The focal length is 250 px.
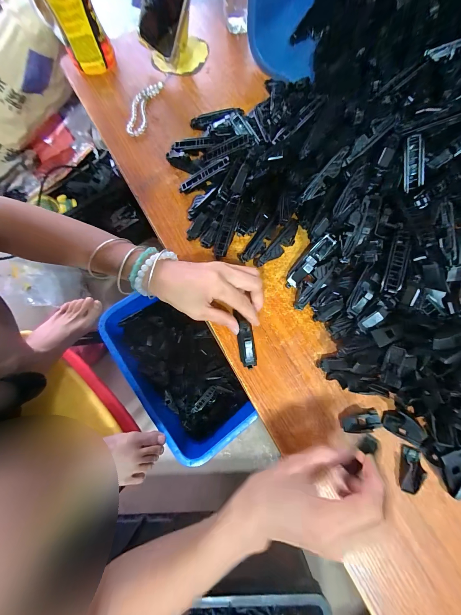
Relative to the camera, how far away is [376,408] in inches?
11.39

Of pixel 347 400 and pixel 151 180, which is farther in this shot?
pixel 151 180

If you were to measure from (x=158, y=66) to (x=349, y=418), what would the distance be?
1.972 feet

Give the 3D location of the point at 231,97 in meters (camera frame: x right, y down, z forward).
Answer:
(0.003, -0.338, 0.388)

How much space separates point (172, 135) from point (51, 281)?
2.359 feet

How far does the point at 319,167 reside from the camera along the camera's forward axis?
29.8 cm

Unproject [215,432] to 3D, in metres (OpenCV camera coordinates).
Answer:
(-0.036, 0.309, 0.650)

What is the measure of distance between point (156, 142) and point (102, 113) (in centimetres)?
10.9

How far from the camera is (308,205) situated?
31.1 cm

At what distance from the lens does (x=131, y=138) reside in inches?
14.80

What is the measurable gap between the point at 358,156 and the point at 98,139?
0.751 meters

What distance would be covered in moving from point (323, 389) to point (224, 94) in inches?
18.41

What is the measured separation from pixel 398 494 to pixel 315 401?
0.384 feet

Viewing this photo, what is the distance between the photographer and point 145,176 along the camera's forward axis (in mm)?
361

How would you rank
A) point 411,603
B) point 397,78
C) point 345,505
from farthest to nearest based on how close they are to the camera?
point 397,78, point 411,603, point 345,505

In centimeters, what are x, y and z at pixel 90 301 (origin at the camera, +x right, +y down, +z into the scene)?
(-29.8, -1.6, 54.3)

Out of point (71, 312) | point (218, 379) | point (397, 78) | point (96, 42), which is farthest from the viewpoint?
point (218, 379)

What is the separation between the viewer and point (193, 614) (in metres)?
0.661

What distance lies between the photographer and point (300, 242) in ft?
1.104

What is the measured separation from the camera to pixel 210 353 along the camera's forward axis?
0.668 metres

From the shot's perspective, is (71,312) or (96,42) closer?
(96,42)

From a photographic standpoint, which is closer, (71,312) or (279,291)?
(279,291)

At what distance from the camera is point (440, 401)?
10.54 inches
